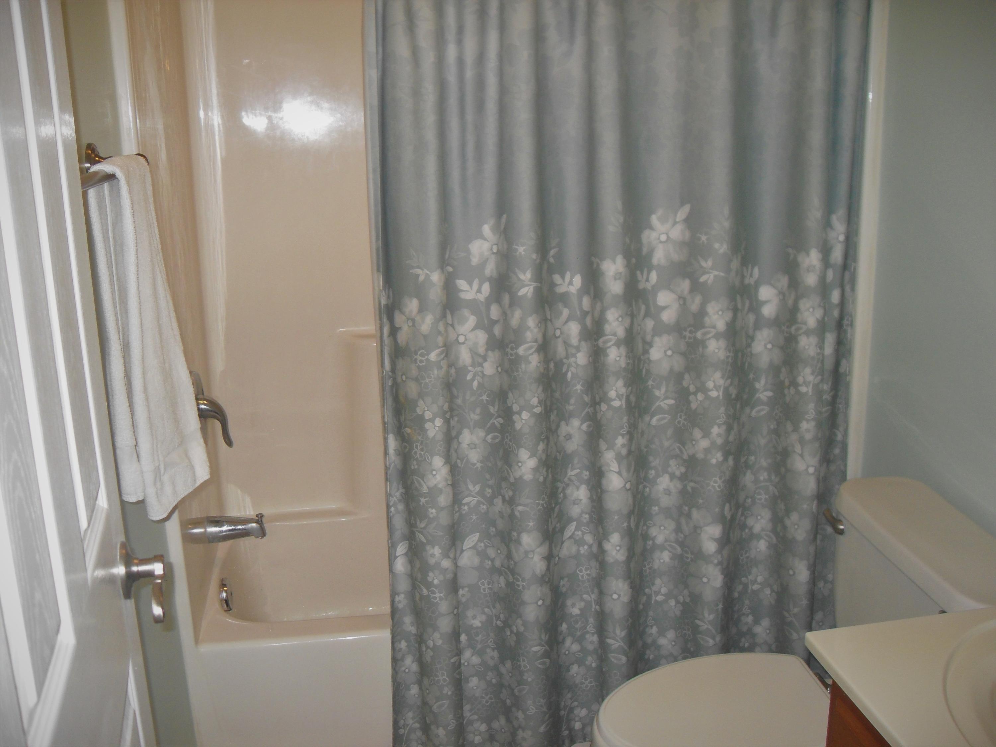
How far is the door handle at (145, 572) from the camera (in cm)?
113.5
